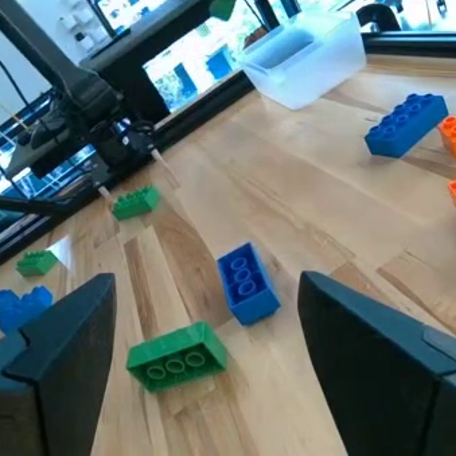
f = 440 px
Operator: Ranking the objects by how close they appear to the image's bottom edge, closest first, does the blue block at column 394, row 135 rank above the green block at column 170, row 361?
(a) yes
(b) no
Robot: b
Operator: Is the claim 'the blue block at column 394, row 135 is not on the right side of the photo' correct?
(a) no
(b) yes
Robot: a
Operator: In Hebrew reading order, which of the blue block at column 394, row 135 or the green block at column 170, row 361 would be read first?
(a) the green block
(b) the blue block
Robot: b
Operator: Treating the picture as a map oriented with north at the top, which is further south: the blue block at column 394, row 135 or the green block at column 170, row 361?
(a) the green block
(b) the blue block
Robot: a
